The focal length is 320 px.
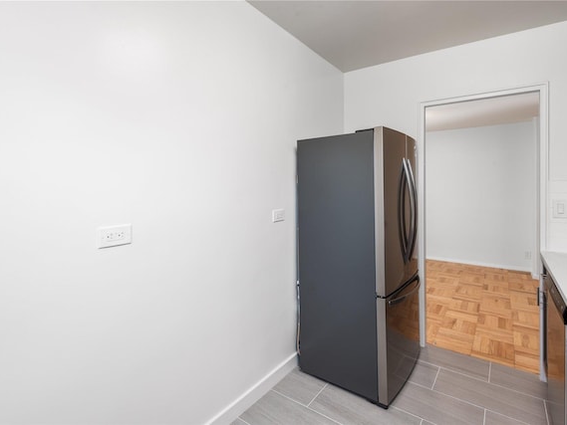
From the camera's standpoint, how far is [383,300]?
190 centimetres

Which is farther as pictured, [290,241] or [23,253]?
[290,241]

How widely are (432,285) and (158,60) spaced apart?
427 cm

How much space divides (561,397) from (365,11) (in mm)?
2310

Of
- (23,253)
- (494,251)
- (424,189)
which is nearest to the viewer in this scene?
(23,253)

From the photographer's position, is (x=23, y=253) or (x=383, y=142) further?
(x=383, y=142)

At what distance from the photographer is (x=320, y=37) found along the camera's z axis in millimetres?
2311

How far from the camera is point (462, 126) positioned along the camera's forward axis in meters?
5.37

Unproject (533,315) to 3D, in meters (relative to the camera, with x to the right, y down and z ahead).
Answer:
(2.63, 1.08, 3.25)

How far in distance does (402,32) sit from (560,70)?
3.52ft

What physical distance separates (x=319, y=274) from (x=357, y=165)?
0.79 meters

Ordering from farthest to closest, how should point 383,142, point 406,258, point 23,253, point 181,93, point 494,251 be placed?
point 494,251 > point 406,258 > point 383,142 > point 181,93 > point 23,253

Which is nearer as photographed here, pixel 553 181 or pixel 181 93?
pixel 181 93

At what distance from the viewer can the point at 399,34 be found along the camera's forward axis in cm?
224

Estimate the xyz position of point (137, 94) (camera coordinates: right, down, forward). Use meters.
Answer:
(-0.63, -0.51, 1.38)

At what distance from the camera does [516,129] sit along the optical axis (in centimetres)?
500

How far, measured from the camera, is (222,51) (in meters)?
1.77

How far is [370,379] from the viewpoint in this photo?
1966mm

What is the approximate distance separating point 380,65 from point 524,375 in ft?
8.75

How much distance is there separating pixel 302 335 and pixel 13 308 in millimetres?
1744

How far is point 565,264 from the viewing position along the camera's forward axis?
70.0 inches

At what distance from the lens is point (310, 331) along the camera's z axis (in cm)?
228

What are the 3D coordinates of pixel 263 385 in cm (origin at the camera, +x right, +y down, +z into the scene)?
(-13, 114, 208)
